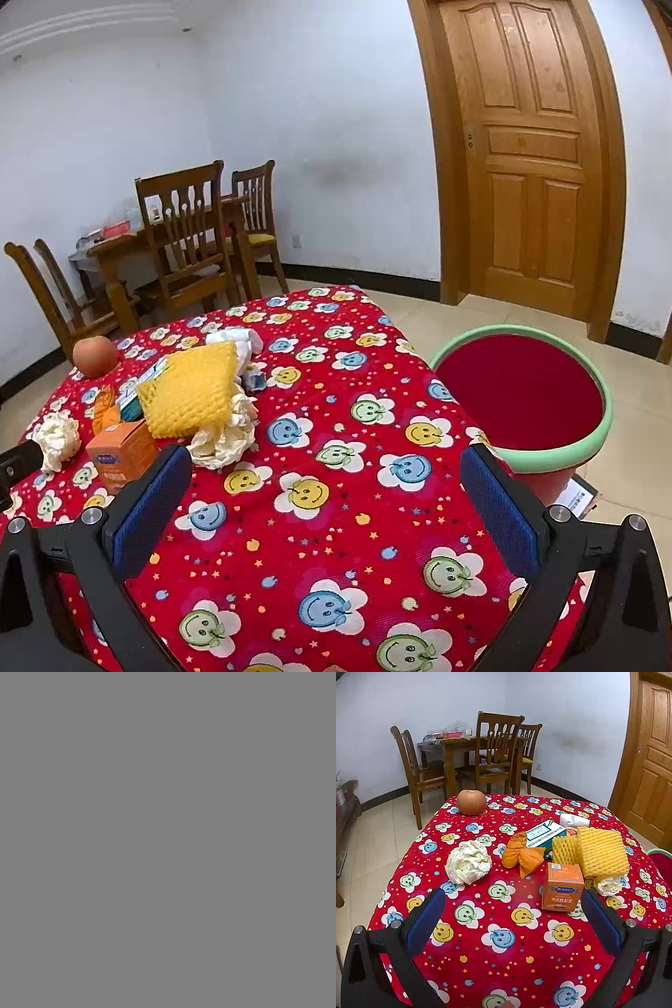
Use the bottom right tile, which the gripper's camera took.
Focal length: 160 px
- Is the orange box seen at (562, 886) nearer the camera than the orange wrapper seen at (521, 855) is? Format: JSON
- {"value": true}
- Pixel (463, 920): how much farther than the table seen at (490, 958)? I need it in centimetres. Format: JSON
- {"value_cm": 3.7}
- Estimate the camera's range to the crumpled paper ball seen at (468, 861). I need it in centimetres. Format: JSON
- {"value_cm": 21.6}
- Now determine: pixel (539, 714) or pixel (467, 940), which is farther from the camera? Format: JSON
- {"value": "pixel (539, 714)"}
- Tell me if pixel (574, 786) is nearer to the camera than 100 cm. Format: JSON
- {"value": false}
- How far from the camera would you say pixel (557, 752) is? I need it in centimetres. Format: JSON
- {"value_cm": 176.7}
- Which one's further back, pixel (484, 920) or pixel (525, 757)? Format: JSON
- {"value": "pixel (525, 757)"}
